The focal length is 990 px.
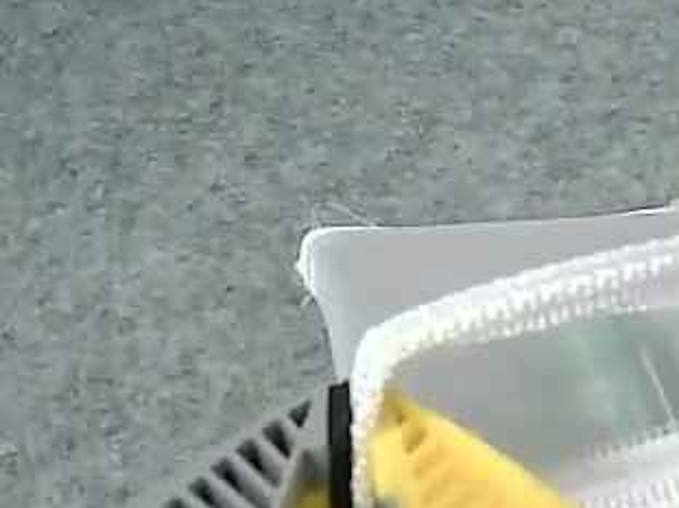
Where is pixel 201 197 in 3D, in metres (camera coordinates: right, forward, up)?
(-0.047, 0.344, 0.020)

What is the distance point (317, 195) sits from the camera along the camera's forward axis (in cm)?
34.1

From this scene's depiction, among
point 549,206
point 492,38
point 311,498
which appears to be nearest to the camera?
point 311,498

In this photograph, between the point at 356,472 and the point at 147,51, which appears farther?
the point at 147,51

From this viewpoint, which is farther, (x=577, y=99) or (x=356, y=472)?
(x=577, y=99)

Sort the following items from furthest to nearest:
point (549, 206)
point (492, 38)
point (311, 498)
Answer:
1. point (492, 38)
2. point (549, 206)
3. point (311, 498)

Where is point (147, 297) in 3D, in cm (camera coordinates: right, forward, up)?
(-6.2, 32.8, -1.4)

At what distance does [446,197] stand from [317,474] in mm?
223

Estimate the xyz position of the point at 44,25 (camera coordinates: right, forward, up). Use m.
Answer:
(-0.113, 0.389, 0.088)

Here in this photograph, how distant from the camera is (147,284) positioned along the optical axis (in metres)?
0.330

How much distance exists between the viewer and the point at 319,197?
13.39 inches

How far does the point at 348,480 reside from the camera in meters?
0.127

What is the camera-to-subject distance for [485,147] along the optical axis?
343mm

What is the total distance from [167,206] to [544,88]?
0.458ft

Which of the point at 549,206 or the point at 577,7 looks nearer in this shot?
the point at 549,206

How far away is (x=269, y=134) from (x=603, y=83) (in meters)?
0.121

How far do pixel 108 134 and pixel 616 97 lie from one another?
0.182 m

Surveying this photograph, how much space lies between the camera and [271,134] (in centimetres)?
35.5

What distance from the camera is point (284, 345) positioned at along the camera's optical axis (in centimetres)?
31.4

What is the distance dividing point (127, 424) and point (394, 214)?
0.358 ft

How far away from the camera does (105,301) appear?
0.328m

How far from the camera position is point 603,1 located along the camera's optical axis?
1.213 ft

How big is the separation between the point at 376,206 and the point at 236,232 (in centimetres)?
4.8
